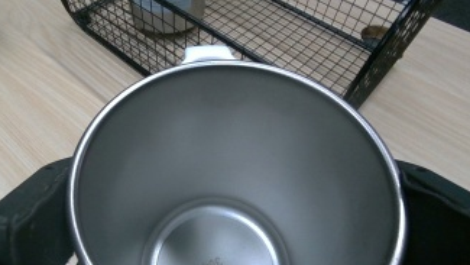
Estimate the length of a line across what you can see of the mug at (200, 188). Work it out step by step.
Actual span ≈ 8.1 cm
Edge pixels: (68, 188), (399, 188)
Span in pixels = 399 - 68 = 331 px
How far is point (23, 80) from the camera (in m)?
0.33
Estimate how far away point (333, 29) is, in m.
0.37
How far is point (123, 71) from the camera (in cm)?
33.5
